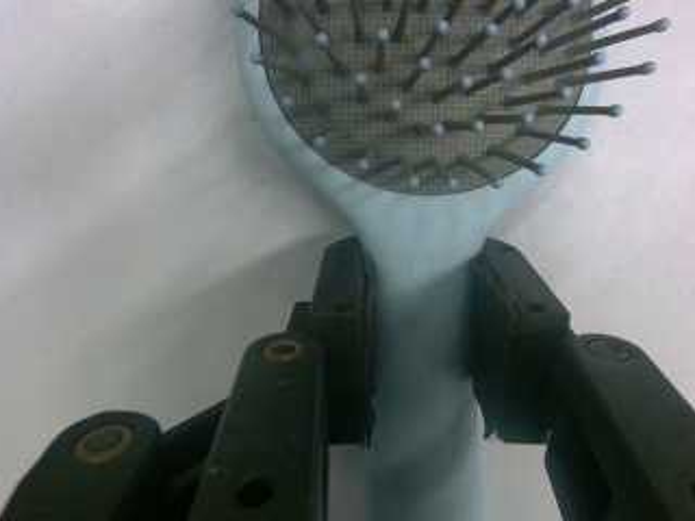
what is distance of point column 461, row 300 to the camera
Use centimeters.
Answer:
Approximately 8.5 cm.
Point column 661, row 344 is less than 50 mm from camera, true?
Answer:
no
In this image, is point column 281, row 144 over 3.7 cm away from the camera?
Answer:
yes
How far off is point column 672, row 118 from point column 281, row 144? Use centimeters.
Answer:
About 8.9 cm, straight-line.
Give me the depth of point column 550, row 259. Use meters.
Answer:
Maybe 0.107 m.
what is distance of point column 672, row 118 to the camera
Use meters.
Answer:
0.103 m from the camera.
